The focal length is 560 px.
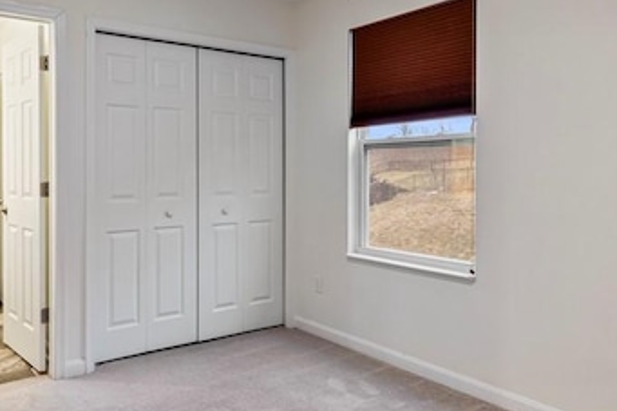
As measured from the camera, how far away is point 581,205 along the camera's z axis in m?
2.67

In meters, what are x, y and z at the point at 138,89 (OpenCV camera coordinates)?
(-1.06, -0.72, 3.34)

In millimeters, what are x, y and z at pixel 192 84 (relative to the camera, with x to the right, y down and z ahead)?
(-777, -805, 3603)

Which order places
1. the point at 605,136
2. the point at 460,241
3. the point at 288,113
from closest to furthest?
the point at 605,136
the point at 460,241
the point at 288,113

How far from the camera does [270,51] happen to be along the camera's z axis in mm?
3964

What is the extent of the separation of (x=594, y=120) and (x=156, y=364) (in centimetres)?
262

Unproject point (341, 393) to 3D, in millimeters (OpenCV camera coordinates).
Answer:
(150, 979, 3033)

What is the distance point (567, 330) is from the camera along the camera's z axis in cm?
275

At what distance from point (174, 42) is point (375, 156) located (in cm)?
149

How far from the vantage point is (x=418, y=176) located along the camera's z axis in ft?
11.3

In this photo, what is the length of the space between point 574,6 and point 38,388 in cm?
324

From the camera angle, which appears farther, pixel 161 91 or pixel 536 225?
pixel 161 91

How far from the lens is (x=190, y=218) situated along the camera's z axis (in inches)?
145

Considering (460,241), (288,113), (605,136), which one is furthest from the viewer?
(288,113)

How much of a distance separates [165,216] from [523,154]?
82.4 inches

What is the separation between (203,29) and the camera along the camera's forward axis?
3.58 meters

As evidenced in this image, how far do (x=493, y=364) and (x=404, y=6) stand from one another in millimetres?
2022

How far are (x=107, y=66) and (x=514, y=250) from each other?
8.02 ft

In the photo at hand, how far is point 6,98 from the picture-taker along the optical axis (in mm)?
3459

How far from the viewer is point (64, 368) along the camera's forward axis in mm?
3037

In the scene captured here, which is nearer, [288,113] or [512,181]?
[512,181]

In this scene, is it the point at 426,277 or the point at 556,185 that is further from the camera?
the point at 426,277

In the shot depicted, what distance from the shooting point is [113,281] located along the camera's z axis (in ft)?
10.9
